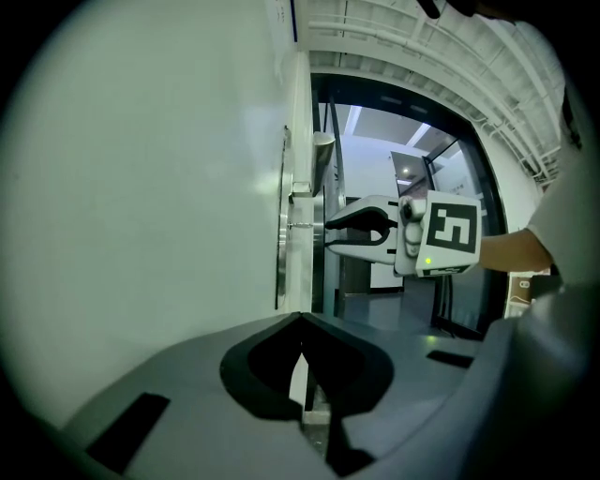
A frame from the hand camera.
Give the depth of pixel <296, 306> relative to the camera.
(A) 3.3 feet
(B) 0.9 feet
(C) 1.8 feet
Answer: B
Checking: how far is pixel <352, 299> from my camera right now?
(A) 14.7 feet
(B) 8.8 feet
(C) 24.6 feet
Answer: B
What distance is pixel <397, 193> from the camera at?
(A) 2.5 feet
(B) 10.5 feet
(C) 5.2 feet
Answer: B
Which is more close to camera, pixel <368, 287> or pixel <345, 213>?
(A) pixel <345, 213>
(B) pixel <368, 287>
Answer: A
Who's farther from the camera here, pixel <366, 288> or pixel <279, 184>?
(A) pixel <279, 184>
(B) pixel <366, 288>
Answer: B
